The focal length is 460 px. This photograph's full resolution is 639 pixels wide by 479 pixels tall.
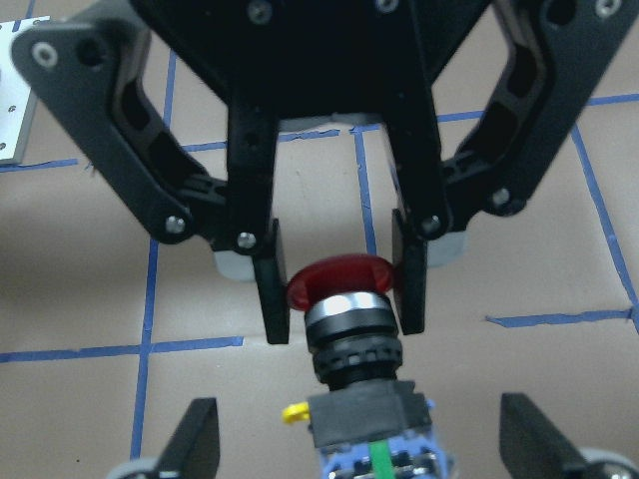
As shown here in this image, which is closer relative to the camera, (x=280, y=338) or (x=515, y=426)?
(x=515, y=426)

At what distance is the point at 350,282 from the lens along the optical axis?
146 mm

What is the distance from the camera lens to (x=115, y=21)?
10.3 cm

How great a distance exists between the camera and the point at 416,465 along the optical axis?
11.1cm

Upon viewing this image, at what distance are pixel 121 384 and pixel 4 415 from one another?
123 mm

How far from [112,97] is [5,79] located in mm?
688

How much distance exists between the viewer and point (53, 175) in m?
0.576

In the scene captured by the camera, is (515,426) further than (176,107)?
No

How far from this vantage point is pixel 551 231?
47.4 cm

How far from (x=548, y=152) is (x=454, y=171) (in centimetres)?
2.4

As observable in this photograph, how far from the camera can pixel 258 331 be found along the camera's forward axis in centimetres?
46.6

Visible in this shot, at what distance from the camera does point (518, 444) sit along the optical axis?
131 millimetres

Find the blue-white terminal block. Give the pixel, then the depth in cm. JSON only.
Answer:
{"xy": [374, 454], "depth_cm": 11.2}

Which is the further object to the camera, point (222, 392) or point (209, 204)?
point (222, 392)

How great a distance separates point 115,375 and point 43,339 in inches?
3.75

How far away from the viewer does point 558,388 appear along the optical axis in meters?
0.414

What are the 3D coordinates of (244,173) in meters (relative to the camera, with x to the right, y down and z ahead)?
(-0.019, -0.017, 0.116)

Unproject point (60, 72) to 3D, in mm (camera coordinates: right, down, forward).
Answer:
(-57, -37, 102)
